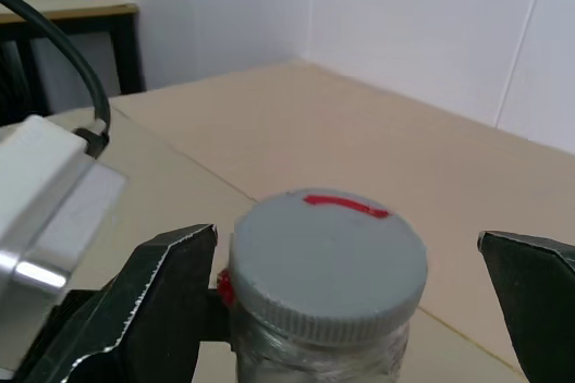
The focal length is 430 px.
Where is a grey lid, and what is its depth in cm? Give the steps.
Pixel: (329, 273)
Endpoints: (230, 267), (426, 267)
Apparent size = 426 - 230 = 196 px
Physical size ~ 4.0 cm
Distance = focal length * physical size / apparent size = 430 * 4.0 / 196 = 8.8 cm
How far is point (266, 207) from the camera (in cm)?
9.7
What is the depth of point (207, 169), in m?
0.45
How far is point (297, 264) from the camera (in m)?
0.08
